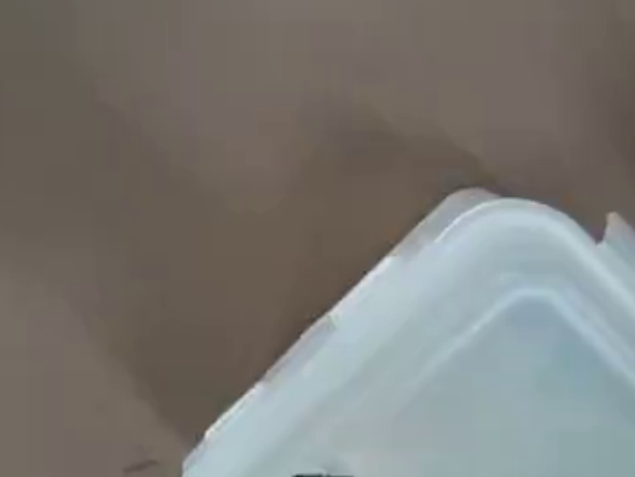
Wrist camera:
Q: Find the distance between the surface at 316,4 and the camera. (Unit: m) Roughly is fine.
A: around 0.27 meters
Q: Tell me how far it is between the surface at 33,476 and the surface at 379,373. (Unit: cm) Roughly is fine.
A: around 21 centimeters
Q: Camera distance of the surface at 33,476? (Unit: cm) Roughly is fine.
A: around 32 centimeters
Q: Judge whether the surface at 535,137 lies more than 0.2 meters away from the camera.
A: yes
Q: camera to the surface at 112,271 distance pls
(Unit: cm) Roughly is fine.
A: around 30 centimeters
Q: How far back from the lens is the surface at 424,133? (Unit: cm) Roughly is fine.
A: around 27 centimeters
